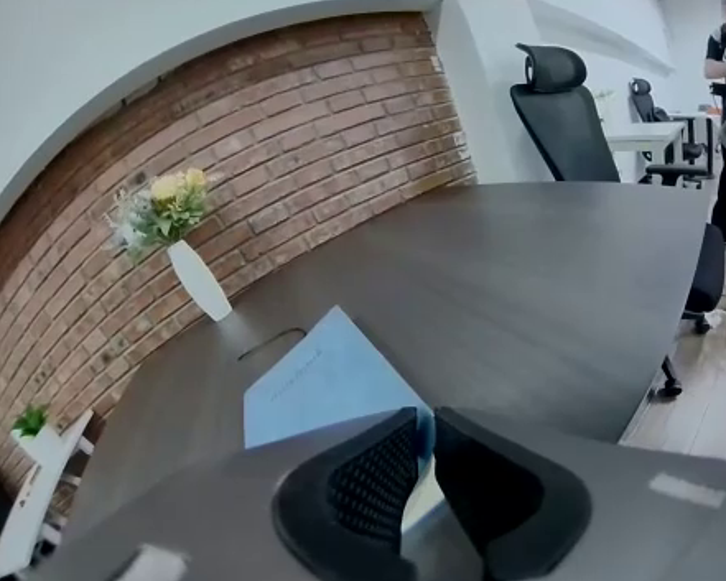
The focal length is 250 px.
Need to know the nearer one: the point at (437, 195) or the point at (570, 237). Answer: Pretty sure it's the point at (570, 237).
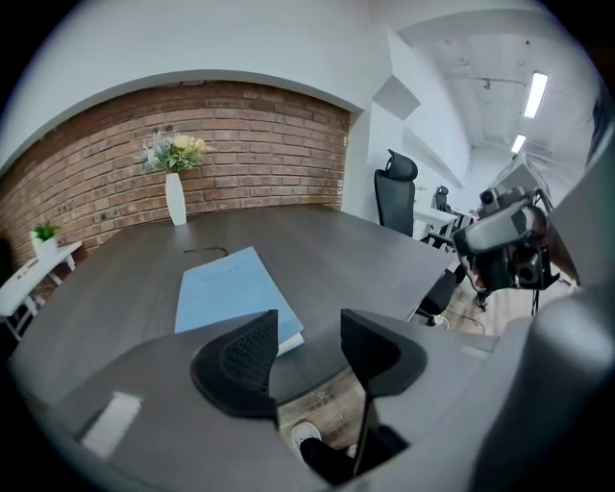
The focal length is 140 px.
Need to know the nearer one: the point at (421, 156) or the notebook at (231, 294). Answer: Pretty sure it's the notebook at (231, 294).
